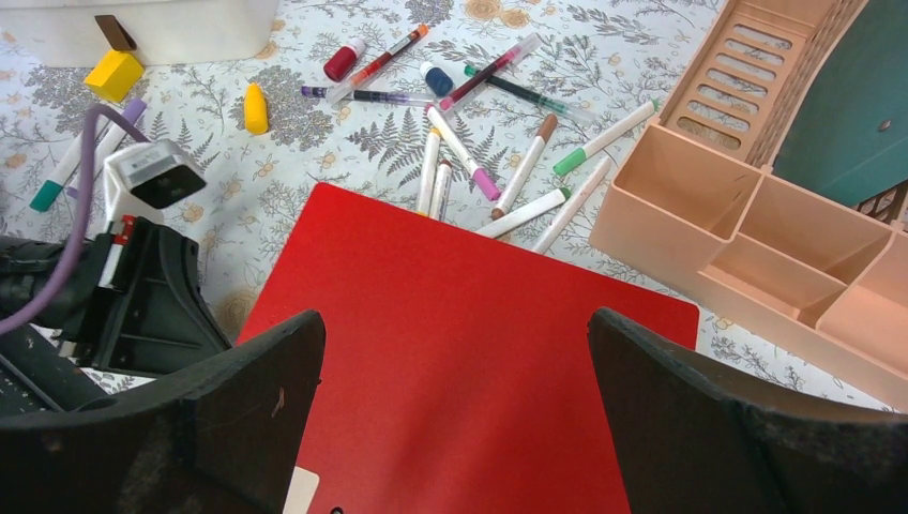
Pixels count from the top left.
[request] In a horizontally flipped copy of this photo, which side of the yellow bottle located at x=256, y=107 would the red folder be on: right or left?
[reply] Left.
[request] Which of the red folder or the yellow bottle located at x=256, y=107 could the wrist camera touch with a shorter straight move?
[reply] The red folder.
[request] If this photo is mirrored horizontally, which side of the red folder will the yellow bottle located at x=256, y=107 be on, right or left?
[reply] Right.
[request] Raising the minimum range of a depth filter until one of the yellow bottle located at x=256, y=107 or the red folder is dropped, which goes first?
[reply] The red folder.
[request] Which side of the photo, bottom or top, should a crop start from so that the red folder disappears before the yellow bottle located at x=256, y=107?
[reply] Bottom.
